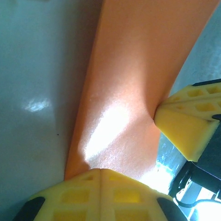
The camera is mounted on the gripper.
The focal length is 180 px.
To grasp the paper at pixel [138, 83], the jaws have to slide right.
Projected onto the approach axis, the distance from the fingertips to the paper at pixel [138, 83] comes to 0.020 m.
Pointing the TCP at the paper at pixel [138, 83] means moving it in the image up.
